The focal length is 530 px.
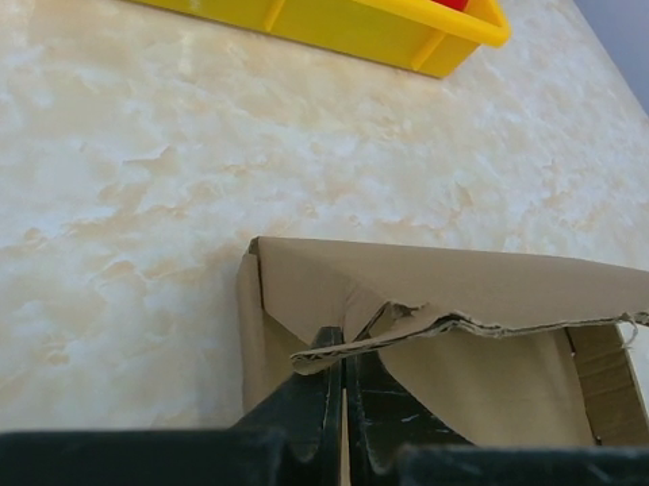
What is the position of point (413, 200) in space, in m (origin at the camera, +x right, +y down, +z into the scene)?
(0.058, -0.028, 0.348)

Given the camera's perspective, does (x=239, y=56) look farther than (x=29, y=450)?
Yes

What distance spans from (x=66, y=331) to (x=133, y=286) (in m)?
0.032

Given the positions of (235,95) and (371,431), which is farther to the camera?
(235,95)

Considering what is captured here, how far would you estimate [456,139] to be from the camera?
0.409 meters

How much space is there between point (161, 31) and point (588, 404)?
1.083 feet

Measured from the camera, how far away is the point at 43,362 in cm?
19.6

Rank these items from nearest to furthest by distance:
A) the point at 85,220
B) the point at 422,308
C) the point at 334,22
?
the point at 422,308, the point at 85,220, the point at 334,22

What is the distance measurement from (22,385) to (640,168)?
0.609 metres

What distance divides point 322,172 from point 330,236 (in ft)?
0.147

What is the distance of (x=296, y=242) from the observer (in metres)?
0.236

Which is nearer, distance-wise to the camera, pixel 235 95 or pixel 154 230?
pixel 154 230

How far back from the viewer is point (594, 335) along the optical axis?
0.306 meters

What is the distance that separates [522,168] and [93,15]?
1.080ft

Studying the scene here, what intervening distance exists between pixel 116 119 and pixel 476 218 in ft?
0.787

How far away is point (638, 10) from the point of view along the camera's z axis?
2.360 feet

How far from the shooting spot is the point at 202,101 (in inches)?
11.75

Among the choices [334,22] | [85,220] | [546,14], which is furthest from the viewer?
[546,14]

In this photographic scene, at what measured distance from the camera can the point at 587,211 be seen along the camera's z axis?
461mm

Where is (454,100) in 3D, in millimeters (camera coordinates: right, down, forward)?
(108, -117, 437)

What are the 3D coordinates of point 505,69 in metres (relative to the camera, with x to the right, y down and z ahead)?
(0.175, -0.168, 0.514)

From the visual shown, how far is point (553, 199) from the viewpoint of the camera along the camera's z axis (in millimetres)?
441

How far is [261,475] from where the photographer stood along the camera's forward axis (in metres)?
0.034
